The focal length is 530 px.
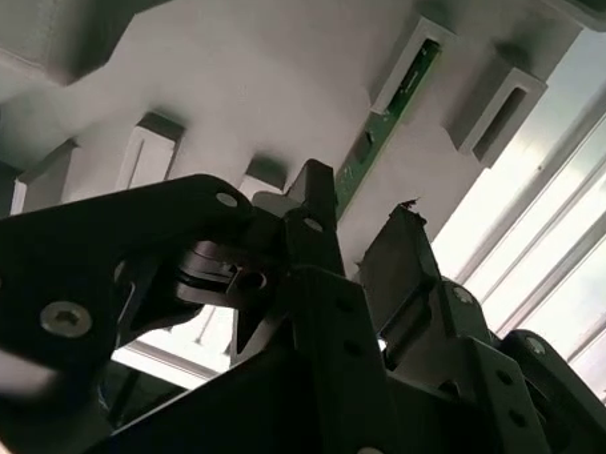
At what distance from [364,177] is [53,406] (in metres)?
0.154

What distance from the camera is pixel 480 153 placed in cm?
19.7

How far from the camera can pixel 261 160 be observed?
0.741 feet

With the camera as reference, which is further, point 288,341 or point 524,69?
point 524,69

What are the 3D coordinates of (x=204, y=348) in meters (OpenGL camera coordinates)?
(-0.055, -0.068, -0.295)

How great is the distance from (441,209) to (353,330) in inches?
6.26

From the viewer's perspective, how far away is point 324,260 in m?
0.105

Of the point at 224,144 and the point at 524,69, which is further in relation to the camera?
the point at 224,144

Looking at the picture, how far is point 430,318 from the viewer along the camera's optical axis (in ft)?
0.384

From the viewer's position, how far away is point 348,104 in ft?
0.693

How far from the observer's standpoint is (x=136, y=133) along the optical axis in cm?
21.2

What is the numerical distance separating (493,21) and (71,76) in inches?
6.46

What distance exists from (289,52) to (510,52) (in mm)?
83

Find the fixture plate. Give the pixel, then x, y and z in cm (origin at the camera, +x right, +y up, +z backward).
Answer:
(255, 72), at (-1.9, 6.0, -20.7)

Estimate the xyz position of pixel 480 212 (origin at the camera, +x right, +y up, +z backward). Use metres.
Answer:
(0.081, 0.007, -0.239)

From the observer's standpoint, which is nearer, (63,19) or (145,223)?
(63,19)

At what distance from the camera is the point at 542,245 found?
24.5 centimetres

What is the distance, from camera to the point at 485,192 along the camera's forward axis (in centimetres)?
23.3
